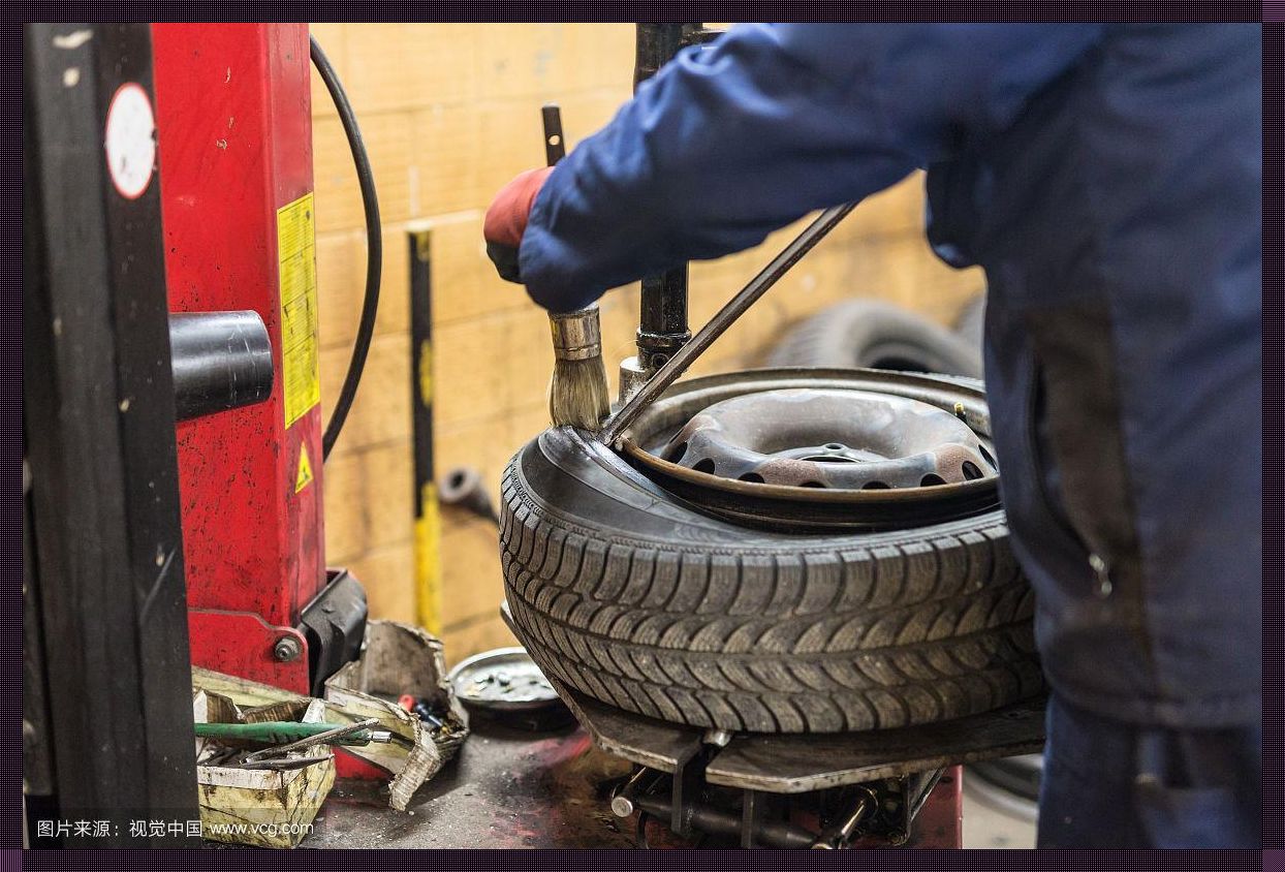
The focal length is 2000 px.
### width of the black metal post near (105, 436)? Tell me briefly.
The black metal post near (105, 436) has a width of 0.12 m.

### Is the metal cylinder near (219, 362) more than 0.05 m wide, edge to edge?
Yep.

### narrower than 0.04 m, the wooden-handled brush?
Nope.

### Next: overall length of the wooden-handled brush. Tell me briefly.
From one end to the other, the wooden-handled brush is roughly 0.35 m.

